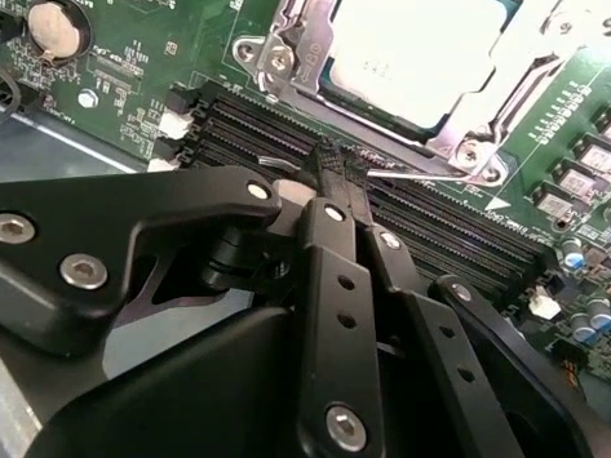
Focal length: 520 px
> How much extra depth does the point at 393,62 have over the point at 209,398?
The point at 393,62 is farther from the camera than the point at 209,398 by 87 millimetres.
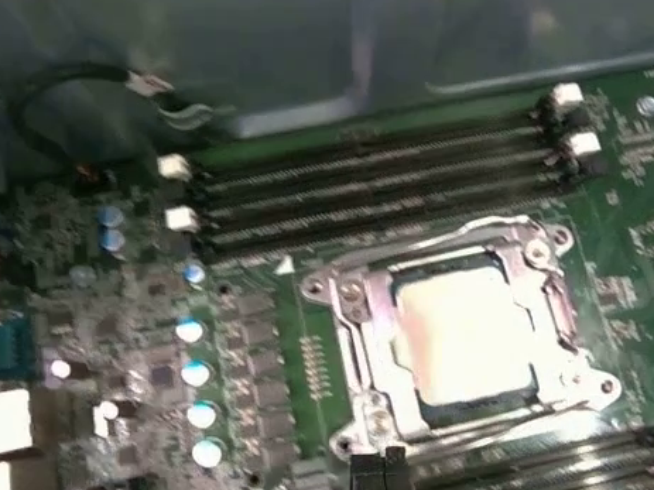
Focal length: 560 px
> How much extra depth does the point at 112,350 have over the point at 92,69?
The point at 112,350 is farther from the camera than the point at 92,69 by 34 millimetres.
